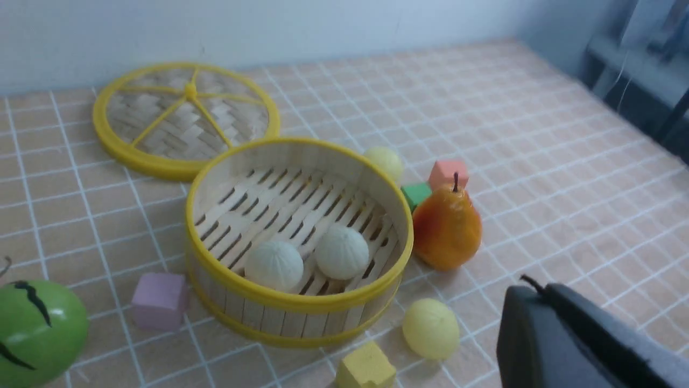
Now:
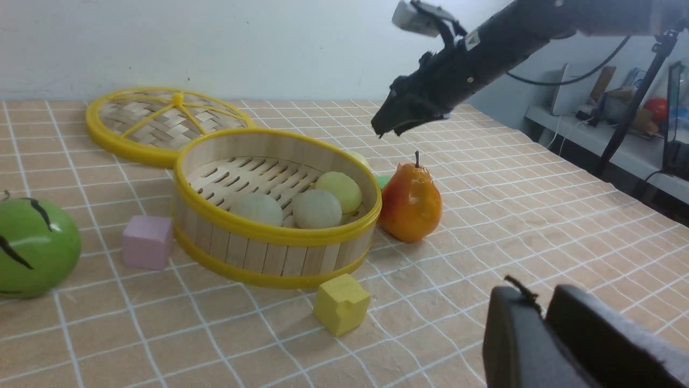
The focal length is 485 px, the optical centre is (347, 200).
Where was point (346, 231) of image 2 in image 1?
[371, 291]
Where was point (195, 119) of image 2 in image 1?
[211, 116]
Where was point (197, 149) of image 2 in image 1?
[211, 172]
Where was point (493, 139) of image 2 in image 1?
[546, 101]
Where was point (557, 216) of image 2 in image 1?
[612, 215]
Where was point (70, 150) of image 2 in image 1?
[79, 165]
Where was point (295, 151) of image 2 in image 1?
[320, 161]
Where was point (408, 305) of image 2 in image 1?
[438, 365]
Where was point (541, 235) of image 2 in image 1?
[592, 247]
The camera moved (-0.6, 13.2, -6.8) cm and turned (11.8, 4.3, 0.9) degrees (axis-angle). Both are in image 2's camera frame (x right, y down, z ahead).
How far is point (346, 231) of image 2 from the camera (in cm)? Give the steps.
Same point in image 1: (371, 291)
Lens distortion: small
Without the rotation = (371, 291) rotated by (-11.8, -4.3, -0.9) degrees = (337, 400)
Shift in y = 400 - 231 = 169 px
Pixels from centre = 400 - 200 = 200 px
Depth = (focal length * move down - pixels from centre * move ahead) / shift = (485 * 13.2 - 200 * (-6.8)) / 169 = (6402 - (-1360)) / 169 = 7762 / 169 = 45.9 cm
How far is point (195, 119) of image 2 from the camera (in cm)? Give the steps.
Same point in image 1: (211, 116)
Lens distortion: small
Without the rotation = (211, 116) rotated by (-11.8, -4.3, -0.9) degrees = (172, 218)
Shift in y = 218 - 119 = 99 px
Pixels from centre = 218 - 200 = 18 px
Depth = (focal length * move down - pixels from centre * move ahead) / shift = (485 * 13.2 - 18 * (-6.8)) / 99 = (6402 - (-122.4)) / 99 = 6524.4 / 99 = 65.9 cm
